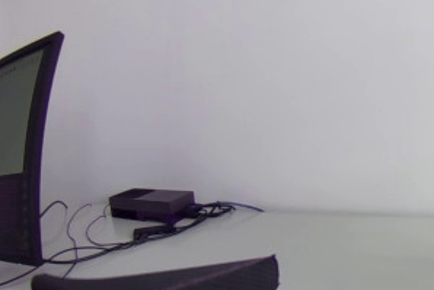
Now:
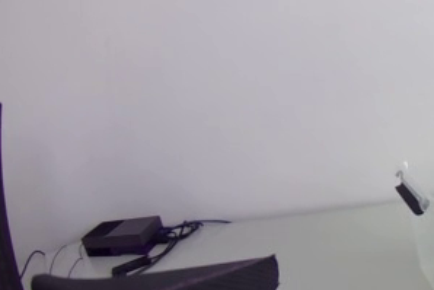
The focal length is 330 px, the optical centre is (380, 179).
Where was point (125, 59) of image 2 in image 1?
[188, 34]
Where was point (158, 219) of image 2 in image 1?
[191, 194]
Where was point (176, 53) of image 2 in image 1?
[240, 37]
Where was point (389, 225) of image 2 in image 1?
[424, 233]
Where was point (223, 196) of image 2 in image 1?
[261, 183]
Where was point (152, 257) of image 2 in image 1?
[177, 226]
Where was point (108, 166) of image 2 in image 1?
[150, 135]
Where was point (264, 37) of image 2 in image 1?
[327, 35]
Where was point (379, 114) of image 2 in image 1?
[428, 125]
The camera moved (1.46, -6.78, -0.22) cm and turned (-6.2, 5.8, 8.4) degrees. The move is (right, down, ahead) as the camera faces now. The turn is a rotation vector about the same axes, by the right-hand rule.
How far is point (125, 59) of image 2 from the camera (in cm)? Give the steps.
Match in image 1: (188, 34)
Lens distortion: too large to triangulate
Depth ≈ 63.5 cm
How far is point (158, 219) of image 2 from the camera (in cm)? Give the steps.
Match in image 1: (191, 194)
Lens distortion: too large to triangulate
Depth ≈ 71.5 cm
